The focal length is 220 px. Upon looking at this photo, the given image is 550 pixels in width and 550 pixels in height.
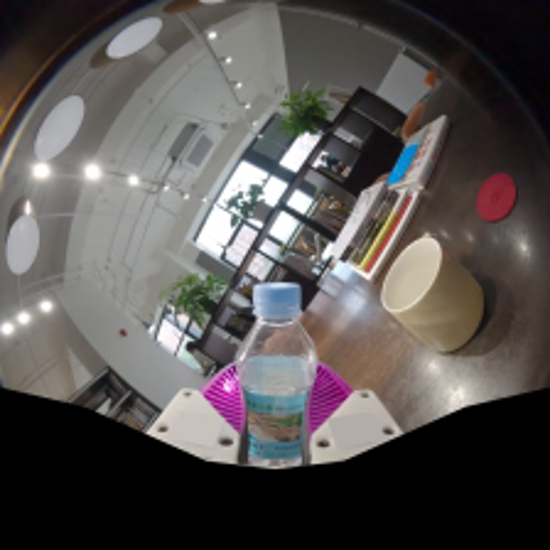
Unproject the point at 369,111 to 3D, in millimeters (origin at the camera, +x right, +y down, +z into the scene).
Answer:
(923, -1601, 1484)

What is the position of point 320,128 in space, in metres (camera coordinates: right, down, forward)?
(0.383, -1.248, 1.505)

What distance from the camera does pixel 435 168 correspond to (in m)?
0.35

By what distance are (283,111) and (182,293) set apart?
6.07 meters

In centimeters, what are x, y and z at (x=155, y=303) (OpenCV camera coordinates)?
(-378.1, 91.2, 598.8)

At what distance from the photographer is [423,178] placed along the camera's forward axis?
0.37 meters

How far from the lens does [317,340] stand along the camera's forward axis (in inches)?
21.28

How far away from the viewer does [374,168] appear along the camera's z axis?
1384 mm

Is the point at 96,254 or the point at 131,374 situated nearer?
the point at 131,374

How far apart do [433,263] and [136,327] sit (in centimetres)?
356.1

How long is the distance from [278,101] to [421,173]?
6.47m

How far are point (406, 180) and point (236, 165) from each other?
622.0cm

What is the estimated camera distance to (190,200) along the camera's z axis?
18.386ft

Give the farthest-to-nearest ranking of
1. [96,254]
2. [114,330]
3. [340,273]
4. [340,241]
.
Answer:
[96,254], [114,330], [340,273], [340,241]

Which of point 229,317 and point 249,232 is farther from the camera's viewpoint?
point 249,232

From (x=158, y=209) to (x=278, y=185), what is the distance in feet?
10.91

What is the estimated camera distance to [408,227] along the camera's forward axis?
0.39 metres

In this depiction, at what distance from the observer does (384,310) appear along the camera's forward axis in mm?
330

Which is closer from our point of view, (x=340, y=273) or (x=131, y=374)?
(x=340, y=273)

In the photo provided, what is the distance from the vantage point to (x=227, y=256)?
6230 millimetres

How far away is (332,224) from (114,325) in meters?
3.21

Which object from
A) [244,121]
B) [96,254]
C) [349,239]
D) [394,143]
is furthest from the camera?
[244,121]

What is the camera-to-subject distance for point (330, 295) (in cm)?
67.2
